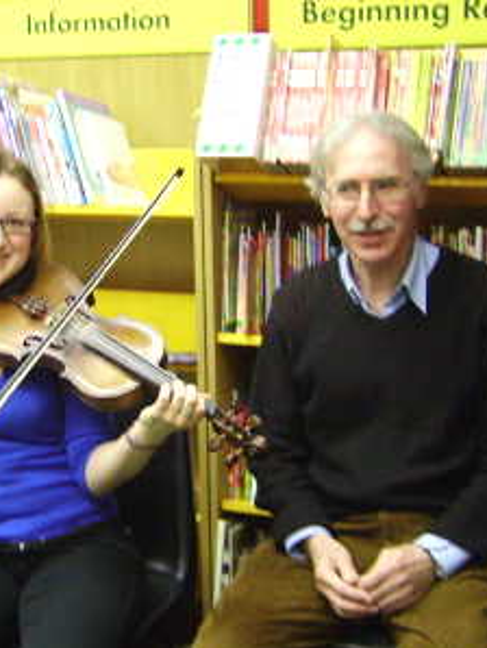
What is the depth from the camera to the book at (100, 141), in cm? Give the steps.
Opposite edges: (77, 95), (113, 205)
Real span parallel to the image plane ≈ 27.0 cm
Span in the image = √((113 - 77)² + (205 - 95)²) = 116 px
Focal length ≈ 1030 px
Distance = focal length × real span / span in the image = 1030 × 27.0 / 116 = 239.7 cm
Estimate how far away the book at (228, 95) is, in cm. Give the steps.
Opposite edges: (243, 33), (225, 158)
Real span parallel to the image plane ≈ 25.5 cm
Span in the image = √((243 - 225)² + (158 - 33)²) = 126 px
Distance = focal length × real span / span in the image = 1030 × 25.5 / 126 = 208.5 cm
